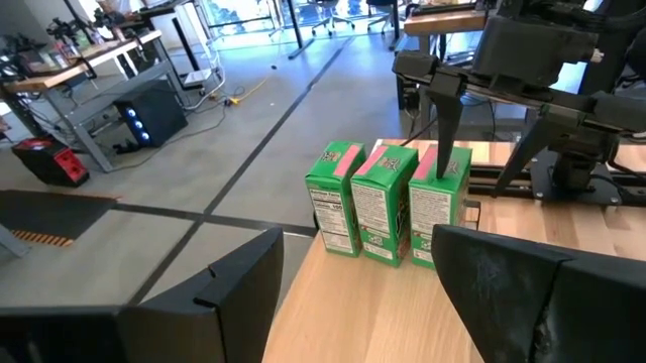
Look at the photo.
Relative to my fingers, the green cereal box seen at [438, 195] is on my right.
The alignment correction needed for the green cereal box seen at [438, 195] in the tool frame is 9.1 cm to the right and 5.4 cm down.
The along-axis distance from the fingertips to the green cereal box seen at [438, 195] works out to 17.7 cm.
